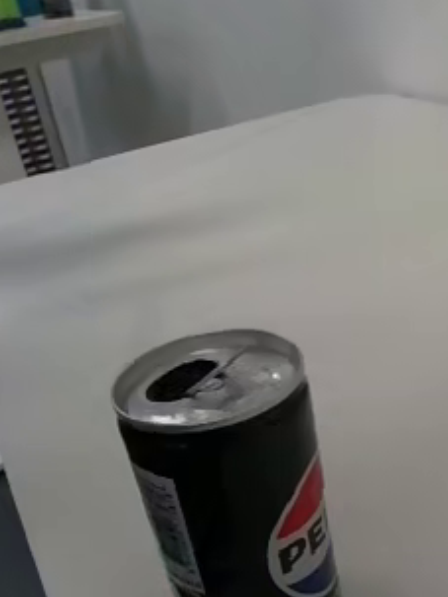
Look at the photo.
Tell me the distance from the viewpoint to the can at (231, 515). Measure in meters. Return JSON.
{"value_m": 0.20}
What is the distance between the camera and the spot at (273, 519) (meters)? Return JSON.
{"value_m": 0.20}
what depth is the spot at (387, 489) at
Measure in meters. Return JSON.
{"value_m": 0.31}
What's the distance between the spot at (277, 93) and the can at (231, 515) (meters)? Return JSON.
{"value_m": 1.26}
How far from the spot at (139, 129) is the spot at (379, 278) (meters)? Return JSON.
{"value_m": 1.81}
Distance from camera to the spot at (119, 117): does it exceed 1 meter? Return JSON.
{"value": true}
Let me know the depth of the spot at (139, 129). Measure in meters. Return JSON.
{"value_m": 2.24}
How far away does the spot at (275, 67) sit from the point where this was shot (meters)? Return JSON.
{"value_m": 1.37}
